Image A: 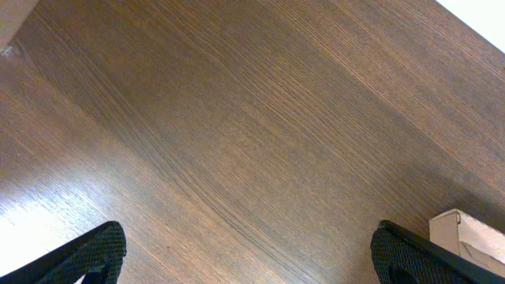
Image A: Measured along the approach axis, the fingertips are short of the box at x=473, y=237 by 16 cm.
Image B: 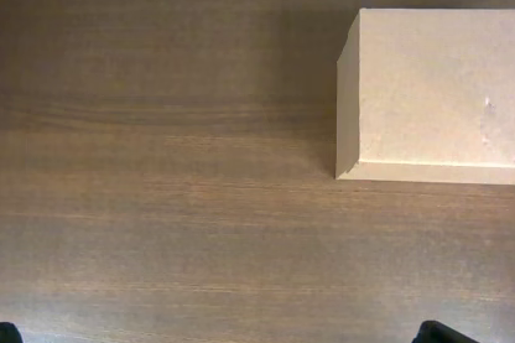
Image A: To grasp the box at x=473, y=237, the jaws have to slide right.
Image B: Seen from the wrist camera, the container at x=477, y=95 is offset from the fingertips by 21 cm to the right.
